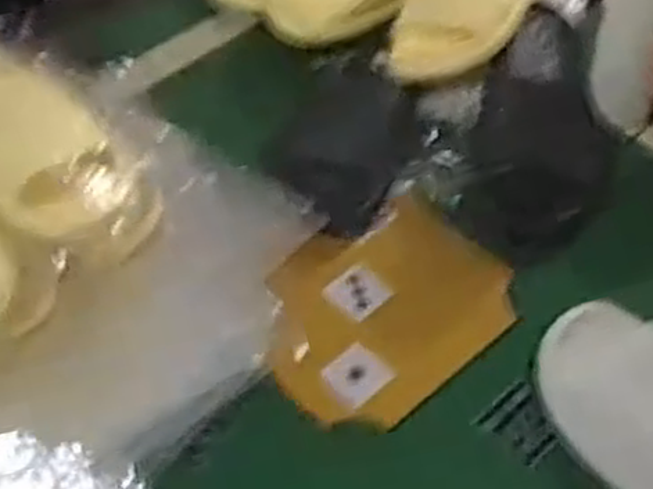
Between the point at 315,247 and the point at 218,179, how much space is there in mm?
98

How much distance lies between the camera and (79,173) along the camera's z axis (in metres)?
0.764

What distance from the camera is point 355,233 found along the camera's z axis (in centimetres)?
88.6

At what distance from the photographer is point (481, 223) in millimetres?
873

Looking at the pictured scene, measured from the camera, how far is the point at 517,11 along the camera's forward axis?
98.1 centimetres

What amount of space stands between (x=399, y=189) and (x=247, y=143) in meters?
0.156

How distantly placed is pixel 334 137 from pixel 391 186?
92mm

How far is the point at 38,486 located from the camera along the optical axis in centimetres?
68.2

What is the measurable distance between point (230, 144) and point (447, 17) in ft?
0.762

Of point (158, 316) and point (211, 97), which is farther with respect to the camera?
point (211, 97)

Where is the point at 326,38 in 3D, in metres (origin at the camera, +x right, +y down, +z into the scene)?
(0.000, -0.194, 0.987)

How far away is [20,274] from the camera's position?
30.14 inches

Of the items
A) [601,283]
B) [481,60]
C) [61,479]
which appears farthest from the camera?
[481,60]

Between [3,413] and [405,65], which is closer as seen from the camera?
[3,413]

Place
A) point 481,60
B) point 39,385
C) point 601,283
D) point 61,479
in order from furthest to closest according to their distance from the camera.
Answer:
point 481,60
point 601,283
point 39,385
point 61,479

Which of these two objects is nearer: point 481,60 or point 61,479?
point 61,479

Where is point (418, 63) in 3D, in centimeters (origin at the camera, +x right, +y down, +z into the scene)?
(8.4, -16.6, 95.9)

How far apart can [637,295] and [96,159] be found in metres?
0.444

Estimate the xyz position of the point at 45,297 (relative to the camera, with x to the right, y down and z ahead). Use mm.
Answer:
(-207, 39, 774)

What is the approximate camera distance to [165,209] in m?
0.840

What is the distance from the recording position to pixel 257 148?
97.2cm

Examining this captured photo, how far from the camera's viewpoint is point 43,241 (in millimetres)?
786

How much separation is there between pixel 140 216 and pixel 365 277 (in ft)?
0.617
